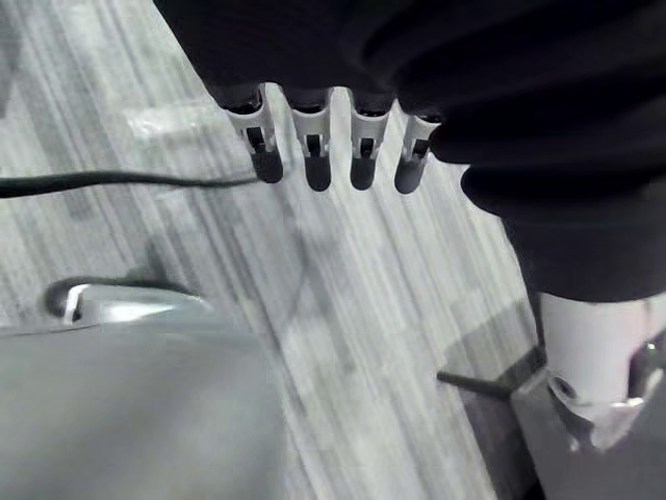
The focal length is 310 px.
farther from camera (the spot at (407,149) vs the spot at (420,105)):
the spot at (407,149)
the spot at (62,132) range from camera:
19.4 inches
the spot at (174,79) depth (from camera):
22.0 inches
range to the spot at (459,330):
30.9 inches
